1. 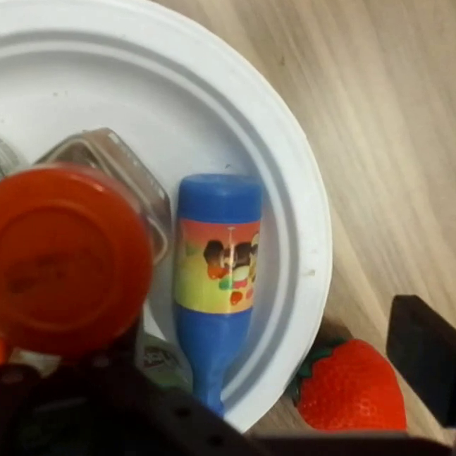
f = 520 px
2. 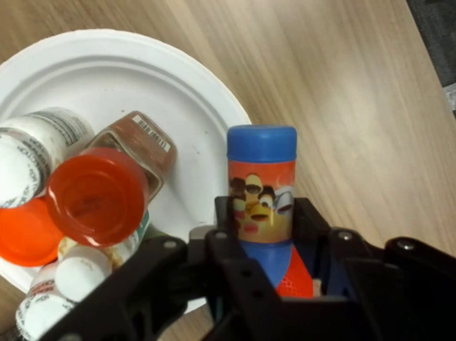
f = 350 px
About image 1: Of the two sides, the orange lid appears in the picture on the left.
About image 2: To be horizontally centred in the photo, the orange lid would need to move right.
